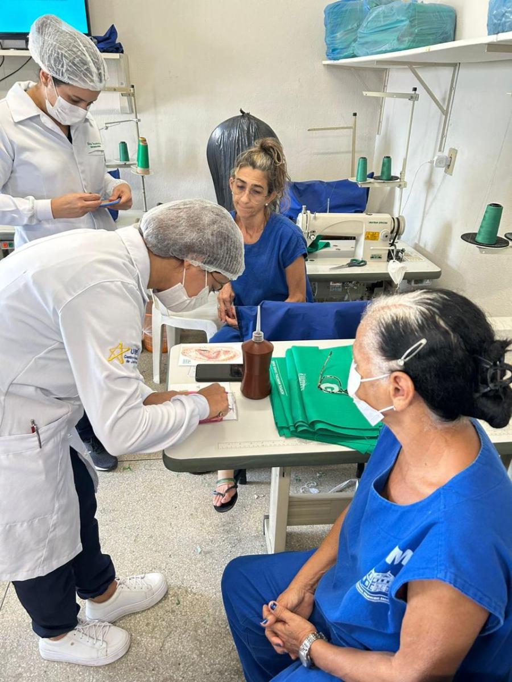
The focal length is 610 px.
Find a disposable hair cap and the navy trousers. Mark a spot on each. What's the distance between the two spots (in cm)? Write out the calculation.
Disposable hair cap: pixel (195, 236), depth ≈ 133.2 cm
Navy trousers: pixel (72, 573), depth ≈ 151.6 cm
Offset in the image plane ≈ 86.5 cm
Depth offset = 151.6 - 133.2 = 18.4 cm
Straight-line distance = √(offset in the image plane² + depth offset²) = √(86.5² + 18.4²) = 88.4 cm
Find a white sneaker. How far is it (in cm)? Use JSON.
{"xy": [87, 644], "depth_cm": 164.0}
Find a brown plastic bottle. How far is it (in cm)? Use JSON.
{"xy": [256, 365], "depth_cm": 152.8}
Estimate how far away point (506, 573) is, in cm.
100.4
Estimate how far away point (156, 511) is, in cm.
210.4
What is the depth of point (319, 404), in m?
1.50
